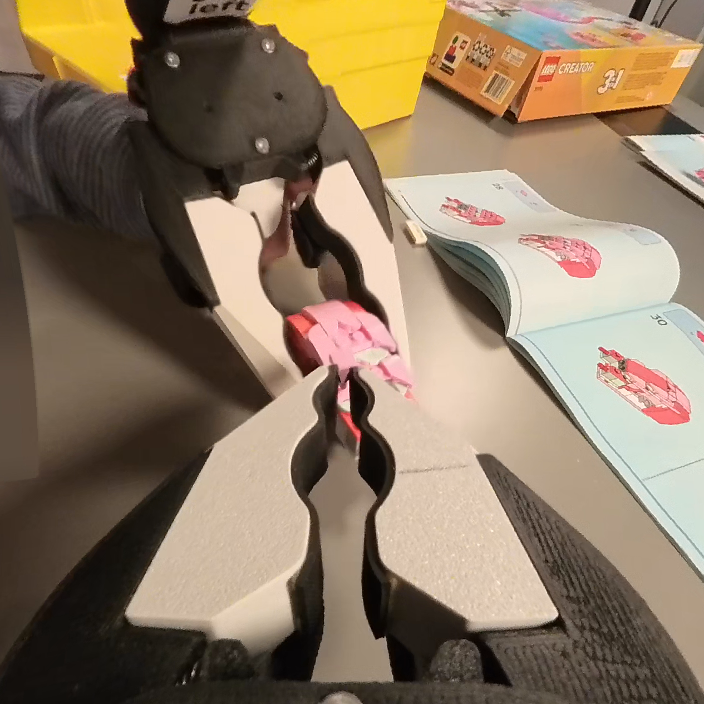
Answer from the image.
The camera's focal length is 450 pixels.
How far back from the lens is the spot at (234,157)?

about 18.6 centimeters

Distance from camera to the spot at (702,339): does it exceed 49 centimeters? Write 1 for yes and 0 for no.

0

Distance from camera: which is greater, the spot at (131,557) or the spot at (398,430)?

the spot at (398,430)

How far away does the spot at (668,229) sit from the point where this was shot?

about 37.8 centimeters

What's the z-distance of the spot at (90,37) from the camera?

about 42.5 centimeters

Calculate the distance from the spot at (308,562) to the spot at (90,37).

about 51.6 centimeters

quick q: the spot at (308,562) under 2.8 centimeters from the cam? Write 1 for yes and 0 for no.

0

